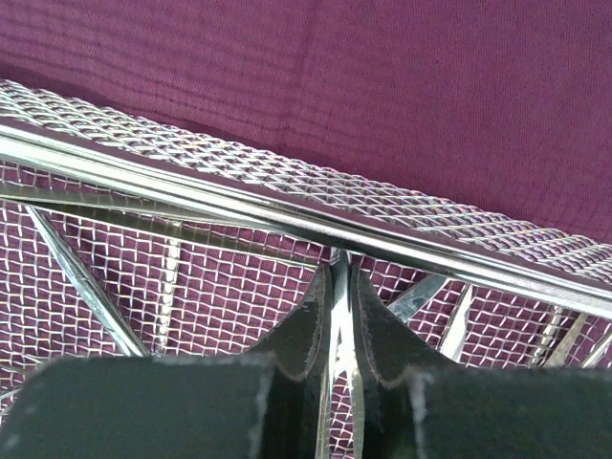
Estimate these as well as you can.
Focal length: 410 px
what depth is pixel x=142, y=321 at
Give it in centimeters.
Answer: About 17 cm
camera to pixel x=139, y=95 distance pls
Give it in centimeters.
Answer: About 14 cm
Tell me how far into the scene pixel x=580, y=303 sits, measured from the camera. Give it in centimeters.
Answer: About 8 cm
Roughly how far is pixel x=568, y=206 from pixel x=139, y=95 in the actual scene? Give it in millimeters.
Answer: About 151 mm
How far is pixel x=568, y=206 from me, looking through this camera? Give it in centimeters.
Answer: About 14 cm
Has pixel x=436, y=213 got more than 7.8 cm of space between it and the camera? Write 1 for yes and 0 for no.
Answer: 1
